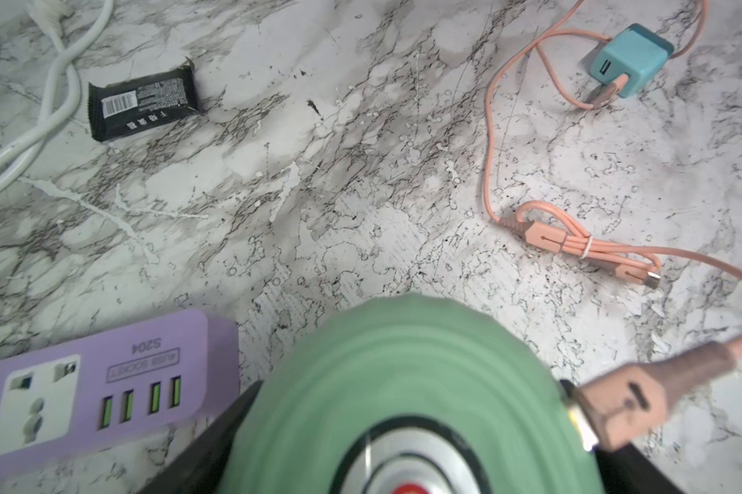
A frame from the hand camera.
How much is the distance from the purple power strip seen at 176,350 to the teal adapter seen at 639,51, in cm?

35.7 centimeters

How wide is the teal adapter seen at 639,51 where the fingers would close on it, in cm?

4.2 centimeters

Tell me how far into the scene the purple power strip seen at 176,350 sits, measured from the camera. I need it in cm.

15.2 centimeters

